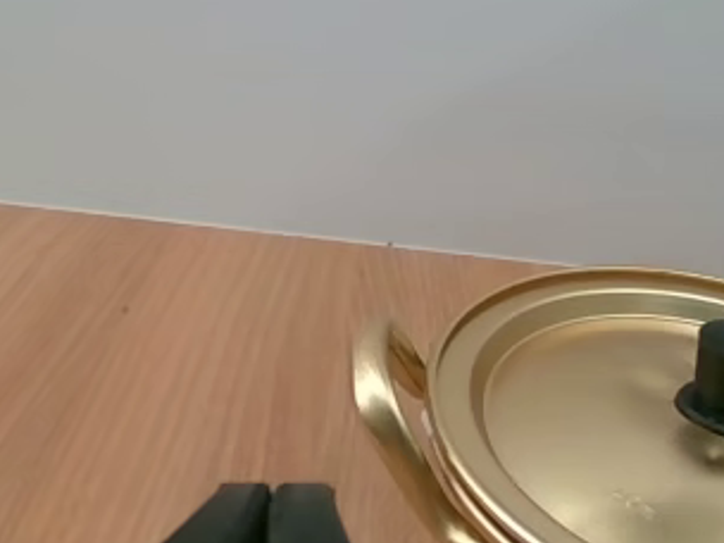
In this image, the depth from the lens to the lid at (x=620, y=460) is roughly 247 mm.
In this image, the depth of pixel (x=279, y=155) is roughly 488 mm.
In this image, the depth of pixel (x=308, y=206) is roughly 500 mm.
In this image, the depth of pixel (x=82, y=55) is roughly 472 mm.
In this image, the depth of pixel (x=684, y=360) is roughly 295 mm.
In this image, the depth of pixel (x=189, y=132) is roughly 486 mm.
